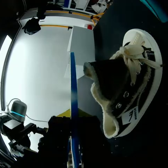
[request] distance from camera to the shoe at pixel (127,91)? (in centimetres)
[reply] 9.1
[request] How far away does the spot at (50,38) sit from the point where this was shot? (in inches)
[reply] 58.2
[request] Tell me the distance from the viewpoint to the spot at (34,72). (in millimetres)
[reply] 1391
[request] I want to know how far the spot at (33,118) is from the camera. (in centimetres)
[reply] 131.5
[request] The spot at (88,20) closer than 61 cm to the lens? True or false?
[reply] False
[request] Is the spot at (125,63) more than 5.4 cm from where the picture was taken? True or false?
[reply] True
